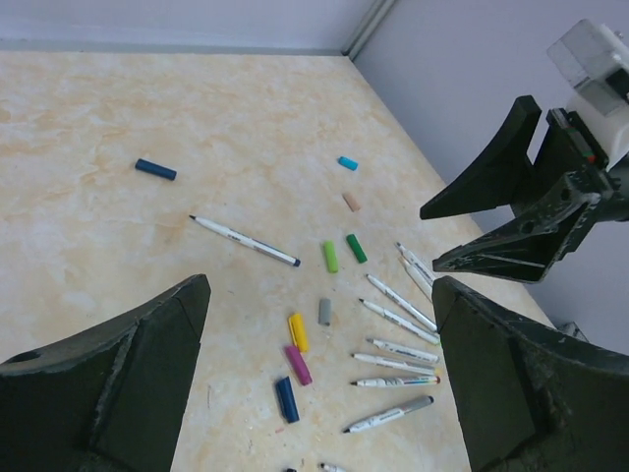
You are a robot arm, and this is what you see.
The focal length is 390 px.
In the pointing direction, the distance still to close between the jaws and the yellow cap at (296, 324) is 0.111 metres.
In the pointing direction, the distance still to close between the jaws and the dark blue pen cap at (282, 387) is 0.044 metres.
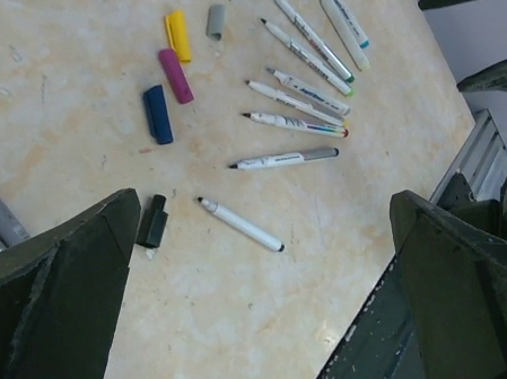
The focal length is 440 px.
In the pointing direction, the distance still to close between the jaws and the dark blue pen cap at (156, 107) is 0.134 metres.
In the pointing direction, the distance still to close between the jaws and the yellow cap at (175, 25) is 0.205 metres.
